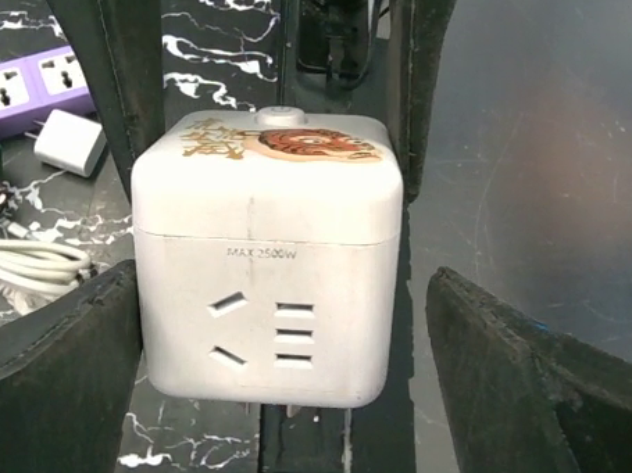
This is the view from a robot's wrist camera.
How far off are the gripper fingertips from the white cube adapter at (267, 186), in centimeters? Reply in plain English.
From the fingertips, the distance to the white cube adapter at (267, 186) comes to 3.9cm.
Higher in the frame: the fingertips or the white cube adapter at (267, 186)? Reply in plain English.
The white cube adapter at (267, 186) is higher in the frame.
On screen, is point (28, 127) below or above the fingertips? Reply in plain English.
Point (28, 127) appears above the fingertips in the picture.
